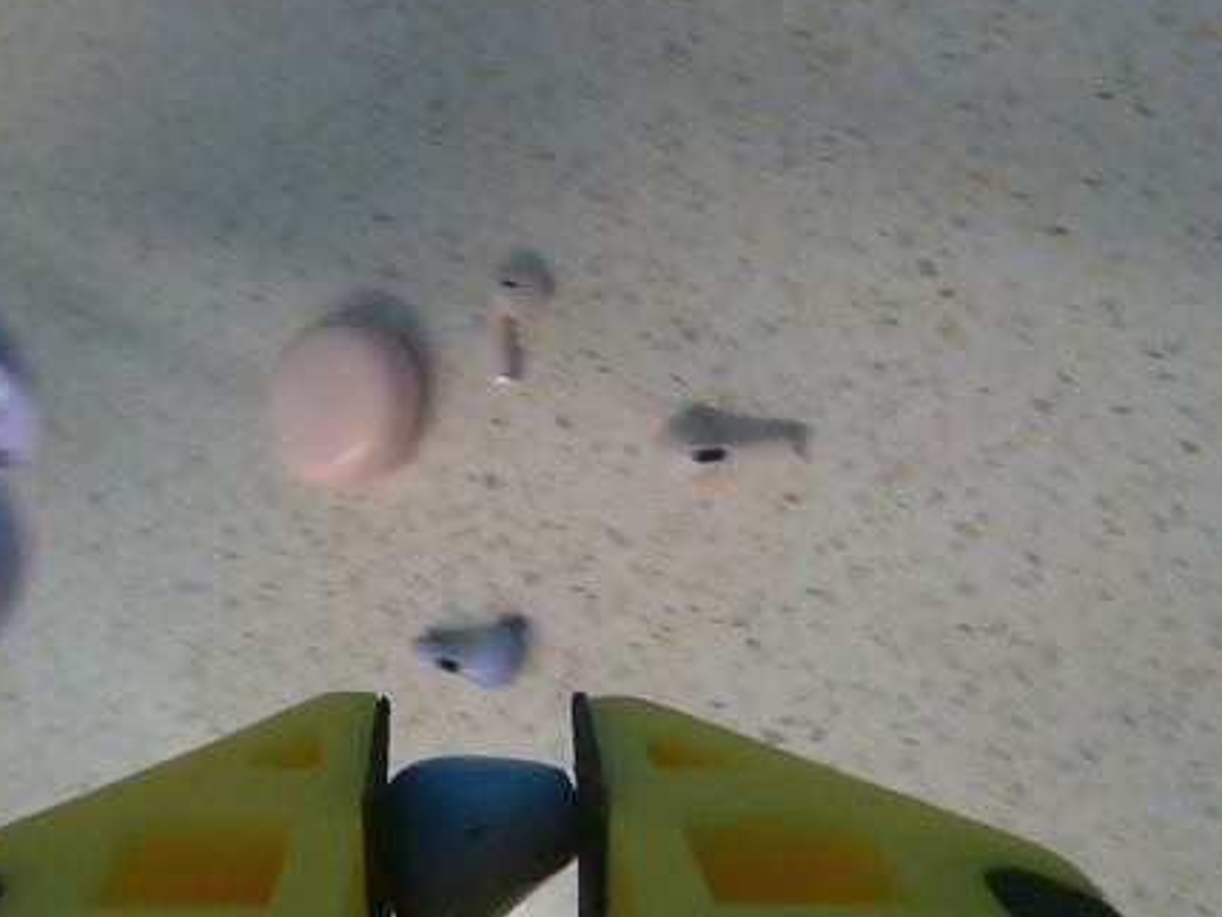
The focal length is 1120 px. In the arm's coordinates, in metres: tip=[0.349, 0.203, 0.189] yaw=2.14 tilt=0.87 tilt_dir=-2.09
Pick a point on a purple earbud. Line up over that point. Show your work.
Purple earbud: at (477, 835)
Spot straight below the gripper: (485, 753)
Gap right in the image: about 0.003 m
Gap up in the image: about -0.005 m
Image right, in the arm's axes = (cos(yaw), sin(yaw)) = (cos(2.14), sin(2.14)) = (-0.539, 0.842)
Image up, in the arm's axes = (-sin(yaw), cos(yaw)) = (-0.842, -0.539)
Move = gap right * image right + gap up * image up = 0.003 * (-0.539, 0.842) + (-0.005) * (-0.842, -0.539) = (0.003, 0.005) m
Target = tip + move = (0.349, 0.203) + (0.003, 0.005) = (0.352, 0.208) m
Length of the move = sqrt(0.003^2 + 0.005^2) = 0.006 m
Lined up before the move (within 0.02 m)? 0.006 < 0.02, so yes
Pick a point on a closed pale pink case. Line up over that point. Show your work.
Closed pale pink case: at (346, 400)
Spot straight below the gripper: (485, 753)
Gap right in the image: about -0.132 m
Gap up in the image: about 0.080 m
Image right, in the arm's axes = (cos(yaw), sin(yaw)) = (cos(2.14), sin(2.14)) = (-0.539, 0.842)
Image up, in the arm's axes = (-sin(yaw), cos(yaw)) = (-0.842, -0.539)
Move = gap right * image right + gap up * image up = -0.132 * (-0.539, 0.842) + 0.080 * (-0.842, -0.539) = (0.004, -0.154) m
Target = tip + move = (0.349, 0.203) + (0.004, -0.154) = (0.353, 0.049) m
Length of the move = sqrt(0.004^2 + (-0.154)^2) = 0.154 m
Lined up before the move (within 0.02 m)? 0.154 >= 0.02, so no
